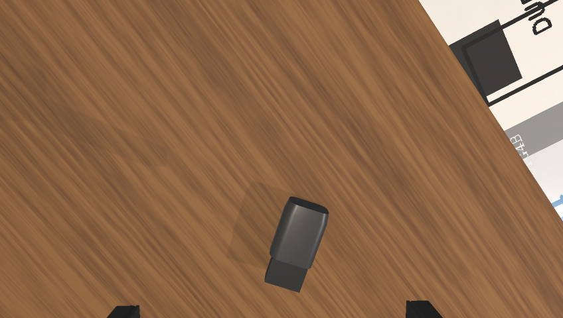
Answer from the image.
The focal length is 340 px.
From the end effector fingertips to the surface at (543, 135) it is 180 mm.
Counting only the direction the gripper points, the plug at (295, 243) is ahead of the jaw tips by 59 mm.
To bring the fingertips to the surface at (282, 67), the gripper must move 5 mm right, 100 mm up and 74 mm forward.
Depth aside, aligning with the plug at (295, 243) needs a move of 12 mm right and 4 mm up.
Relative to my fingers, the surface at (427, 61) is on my right.
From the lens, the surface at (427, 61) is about 185 mm away.
